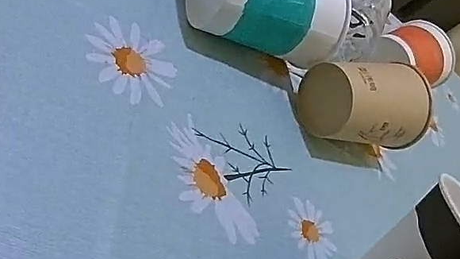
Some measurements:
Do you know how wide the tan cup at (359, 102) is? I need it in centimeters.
5.5 centimeters
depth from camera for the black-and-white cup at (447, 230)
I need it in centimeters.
21.6 centimeters
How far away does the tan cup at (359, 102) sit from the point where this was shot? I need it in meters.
0.312 meters
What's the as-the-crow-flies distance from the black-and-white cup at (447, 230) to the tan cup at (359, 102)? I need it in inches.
4.7 inches
